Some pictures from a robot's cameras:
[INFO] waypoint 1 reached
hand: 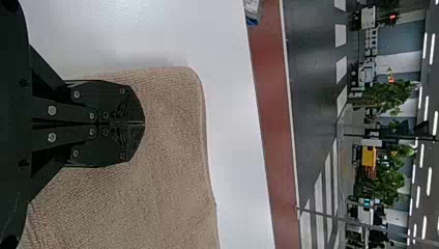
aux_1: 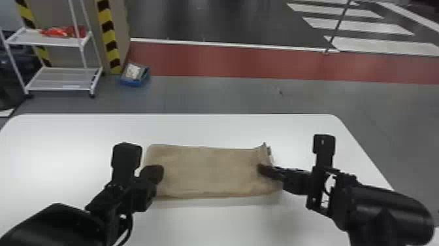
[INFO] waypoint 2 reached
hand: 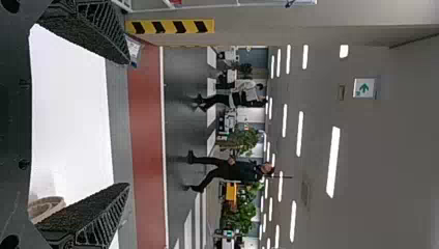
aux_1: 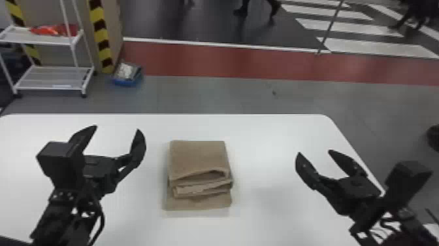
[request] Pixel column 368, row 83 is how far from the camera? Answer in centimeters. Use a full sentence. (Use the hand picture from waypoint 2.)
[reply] Measured from the camera, pixel column 368, row 83 is 271.5 cm away.
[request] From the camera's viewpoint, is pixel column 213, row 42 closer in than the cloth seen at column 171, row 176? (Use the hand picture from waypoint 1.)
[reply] No.
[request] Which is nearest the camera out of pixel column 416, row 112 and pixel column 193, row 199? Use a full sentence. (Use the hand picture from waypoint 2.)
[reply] Out of pixel column 416, row 112 and pixel column 193, row 199, closest to the camera is pixel column 416, row 112.
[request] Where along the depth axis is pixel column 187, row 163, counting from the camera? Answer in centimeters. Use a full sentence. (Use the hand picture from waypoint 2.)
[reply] Looking through the camera, pixel column 187, row 163 is about 465.4 cm away.
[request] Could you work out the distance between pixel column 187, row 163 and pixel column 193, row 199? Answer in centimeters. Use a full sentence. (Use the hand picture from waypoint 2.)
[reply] The distance of pixel column 187, row 163 from pixel column 193, row 199 is about 112.5 cm.
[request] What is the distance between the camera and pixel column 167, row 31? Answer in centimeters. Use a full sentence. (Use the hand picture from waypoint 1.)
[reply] The z-distance from the camera to pixel column 167, row 31 is 24.8 cm.
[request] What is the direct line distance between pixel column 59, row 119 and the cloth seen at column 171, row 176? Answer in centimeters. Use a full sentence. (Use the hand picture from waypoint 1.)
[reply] The Euclidean distance from pixel column 59, row 119 to the cloth seen at column 171, row 176 measures 14.6 cm.
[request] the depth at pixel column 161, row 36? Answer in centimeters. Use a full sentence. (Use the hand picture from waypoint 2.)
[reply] Measured from the camera, pixel column 161, row 36 is 218.7 cm away.
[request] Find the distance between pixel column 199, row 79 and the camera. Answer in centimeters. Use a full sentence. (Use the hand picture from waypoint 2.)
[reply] The distance from the camera to pixel column 199, row 79 is 558.4 cm.
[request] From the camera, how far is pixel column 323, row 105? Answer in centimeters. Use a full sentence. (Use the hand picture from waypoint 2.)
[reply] Seen from the camera, pixel column 323, row 105 lies at a depth of 460.8 cm.
